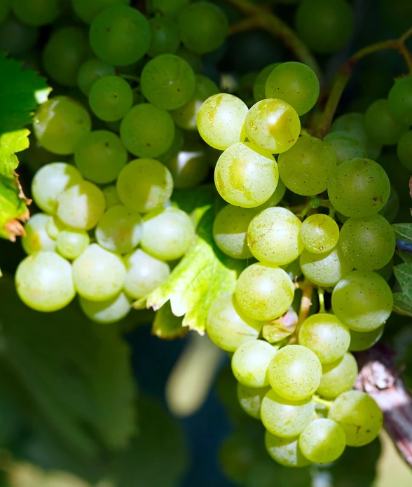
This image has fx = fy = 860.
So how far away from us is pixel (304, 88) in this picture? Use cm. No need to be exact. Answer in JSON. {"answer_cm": 21}
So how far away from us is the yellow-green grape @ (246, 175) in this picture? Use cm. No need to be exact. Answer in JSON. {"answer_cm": 21}
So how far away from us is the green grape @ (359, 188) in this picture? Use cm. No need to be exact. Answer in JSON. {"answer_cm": 20}
